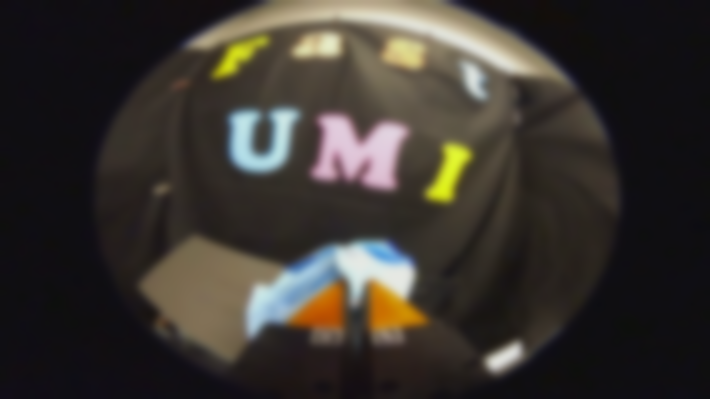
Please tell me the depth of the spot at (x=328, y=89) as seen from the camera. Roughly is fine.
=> 52 cm
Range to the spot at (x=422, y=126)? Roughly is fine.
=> 61 cm
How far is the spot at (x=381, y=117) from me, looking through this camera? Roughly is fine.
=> 59 cm
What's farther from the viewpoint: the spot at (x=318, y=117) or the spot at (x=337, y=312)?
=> the spot at (x=318, y=117)
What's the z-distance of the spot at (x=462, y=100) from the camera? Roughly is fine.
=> 55 cm
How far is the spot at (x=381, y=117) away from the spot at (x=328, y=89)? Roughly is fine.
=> 24 cm
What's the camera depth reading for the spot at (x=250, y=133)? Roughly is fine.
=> 57 cm
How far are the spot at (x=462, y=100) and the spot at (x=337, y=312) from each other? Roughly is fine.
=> 88 cm
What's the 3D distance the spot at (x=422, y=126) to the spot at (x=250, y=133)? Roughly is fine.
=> 67 cm
